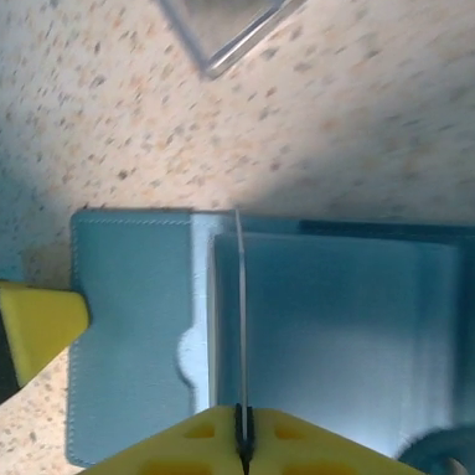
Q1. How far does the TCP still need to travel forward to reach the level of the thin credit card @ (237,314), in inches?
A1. 2.8 in

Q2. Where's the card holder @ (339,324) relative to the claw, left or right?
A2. right

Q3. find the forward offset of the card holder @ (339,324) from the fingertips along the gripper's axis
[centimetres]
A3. 5.3 cm

